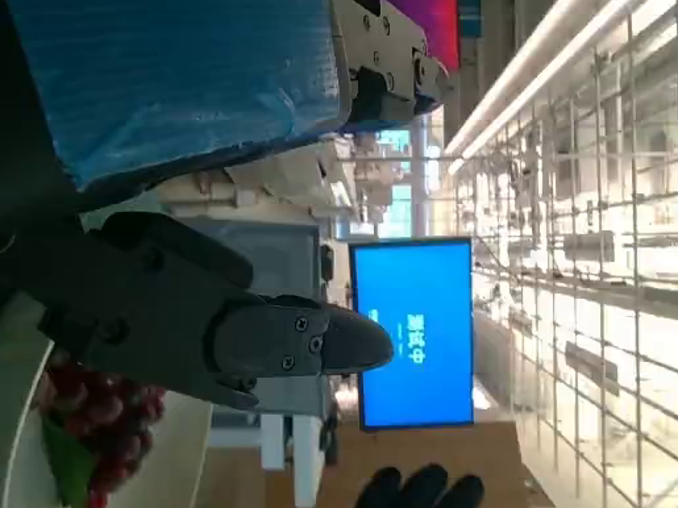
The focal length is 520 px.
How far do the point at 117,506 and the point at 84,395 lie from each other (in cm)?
12.9

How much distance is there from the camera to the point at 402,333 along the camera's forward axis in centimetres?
138.1

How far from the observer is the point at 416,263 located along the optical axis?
1370mm

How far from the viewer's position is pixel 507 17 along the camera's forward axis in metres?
4.76

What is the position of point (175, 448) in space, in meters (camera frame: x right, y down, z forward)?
(-0.129, 0.154, 0.413)

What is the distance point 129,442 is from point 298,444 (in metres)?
1.09

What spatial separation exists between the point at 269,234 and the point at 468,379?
680 millimetres

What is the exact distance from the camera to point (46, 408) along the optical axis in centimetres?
29.3

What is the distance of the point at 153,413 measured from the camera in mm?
322

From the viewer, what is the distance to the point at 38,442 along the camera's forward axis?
290 millimetres

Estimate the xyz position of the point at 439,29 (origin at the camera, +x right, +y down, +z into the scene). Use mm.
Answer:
(307, -689, 1563)

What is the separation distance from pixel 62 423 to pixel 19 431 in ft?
0.30

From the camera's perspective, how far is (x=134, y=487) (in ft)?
1.26

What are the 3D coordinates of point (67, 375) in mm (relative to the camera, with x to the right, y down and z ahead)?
(-147, 66, 285)

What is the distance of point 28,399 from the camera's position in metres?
0.22

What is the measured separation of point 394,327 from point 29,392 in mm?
1199

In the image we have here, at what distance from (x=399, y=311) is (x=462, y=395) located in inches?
11.41

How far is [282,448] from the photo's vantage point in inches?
51.52
